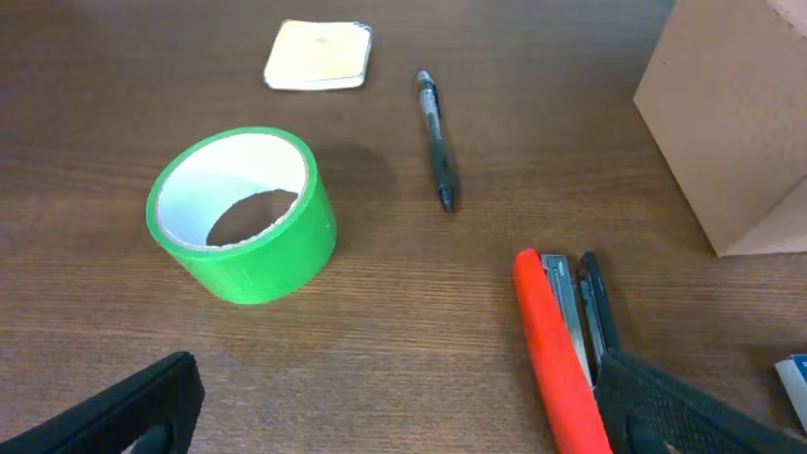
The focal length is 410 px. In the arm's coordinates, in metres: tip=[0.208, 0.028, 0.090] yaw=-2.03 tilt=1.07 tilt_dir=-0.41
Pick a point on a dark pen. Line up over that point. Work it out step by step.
Dark pen: pixel (430, 102)
Spot straight below the gripper: (421, 441)
Error right in the image ≈ 0.010 m
Error up in the image ≈ 0.224 m
Image right, in the arm's axes = (cos(yaw), sin(yaw)) = (cos(-2.03), sin(-2.03)) = (-0.443, -0.896)
Image up, in the arm's axes = (-sin(yaw), cos(yaw)) = (0.896, -0.443)
Move = error right × image right + error up × image up = 0.010 × (-0.443, -0.896) + 0.224 × (0.896, -0.443) = (0.196, -0.108) m
New position = tip + move = (0.208, 0.028) + (0.196, -0.108) = (0.404, -0.080) m
Distance to move = √(0.196² + (-0.108)²) = 0.224 m
Lined up to begin with (within 0.02 m)? 0.224 ≥ 0.02, so no
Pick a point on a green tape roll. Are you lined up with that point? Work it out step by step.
Green tape roll: pixel (250, 162)
Spot straight below the gripper: (421, 441)
Error right in the image ≈ -0.099 m
Error up in the image ≈ 0.146 m
Image right, in the arm's axes = (cos(yaw), sin(yaw)) = (cos(-2.03), sin(-2.03)) = (-0.443, -0.896)
Image up, in the arm's axes = (-sin(yaw), cos(yaw)) = (0.896, -0.443)
Move = error right × image right + error up × image up = -0.099 × (-0.443, -0.896) + 0.146 × (0.896, -0.443) = (0.175, 0.024) m
New position = tip + move = (0.208, 0.028) + (0.175, 0.024) = (0.383, 0.052) m
Distance to move = √(0.175² + 0.024²) = 0.177 m
Lined up (within 0.02 m)? 0.177 ≥ 0.02, so no
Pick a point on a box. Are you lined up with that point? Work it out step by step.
Box: pixel (721, 95)
Spot straight below the gripper: (421, 441)
Error right in the image ≈ 0.161 m
Error up in the image ≈ 0.151 m
Image right, in the arm's axes = (cos(yaw), sin(yaw)) = (cos(-2.03), sin(-2.03)) = (-0.443, -0.896)
Image up, in the arm's axes = (-sin(yaw), cos(yaw)) = (0.896, -0.443)
Move = error right × image right + error up × image up = 0.161 × (-0.443, -0.896) + 0.151 × (0.896, -0.443) = (0.064, -0.211) m
New position = tip + move = (0.208, 0.028) + (0.064, -0.211) = (0.272, -0.183) m
Distance to move = √(0.064² + (-0.211)²) = 0.220 m
Lined up (within 0.02 m)? 0.220 ≥ 0.02, so no
